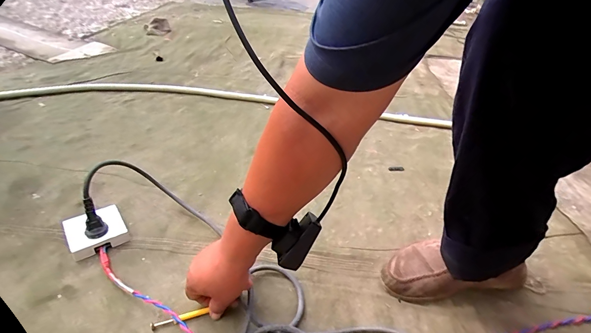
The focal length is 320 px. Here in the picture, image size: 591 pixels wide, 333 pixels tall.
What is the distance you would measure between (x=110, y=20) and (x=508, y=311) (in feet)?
7.989

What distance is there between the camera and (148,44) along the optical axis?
1595mm

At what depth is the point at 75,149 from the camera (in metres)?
0.763

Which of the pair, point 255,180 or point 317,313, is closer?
point 255,180

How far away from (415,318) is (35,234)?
644 mm

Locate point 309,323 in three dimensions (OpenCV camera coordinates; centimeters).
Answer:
(1.9, 22.5, 46.1)

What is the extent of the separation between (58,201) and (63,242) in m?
0.121

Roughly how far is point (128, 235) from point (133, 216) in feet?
0.195

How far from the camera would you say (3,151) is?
0.753 metres

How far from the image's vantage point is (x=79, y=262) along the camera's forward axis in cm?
51.5

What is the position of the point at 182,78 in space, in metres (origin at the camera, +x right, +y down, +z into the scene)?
(-0.439, -0.343, 1.249)

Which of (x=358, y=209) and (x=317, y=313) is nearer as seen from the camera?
(x=317, y=313)

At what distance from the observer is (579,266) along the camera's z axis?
0.585 meters

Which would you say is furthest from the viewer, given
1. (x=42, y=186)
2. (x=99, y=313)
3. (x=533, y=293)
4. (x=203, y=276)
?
(x=42, y=186)

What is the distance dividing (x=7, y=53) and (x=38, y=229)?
1.309m

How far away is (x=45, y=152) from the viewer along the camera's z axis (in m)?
0.743

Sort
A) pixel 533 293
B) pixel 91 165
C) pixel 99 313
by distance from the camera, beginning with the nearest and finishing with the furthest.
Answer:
pixel 99 313
pixel 533 293
pixel 91 165

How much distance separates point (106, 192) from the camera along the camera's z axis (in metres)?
0.668

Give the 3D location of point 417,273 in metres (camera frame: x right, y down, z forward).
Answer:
(0.193, 0.171, 0.510)

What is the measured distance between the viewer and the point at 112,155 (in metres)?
0.770

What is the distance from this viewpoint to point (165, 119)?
0.955 m

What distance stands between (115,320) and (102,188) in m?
0.323

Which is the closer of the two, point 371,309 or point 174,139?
point 371,309
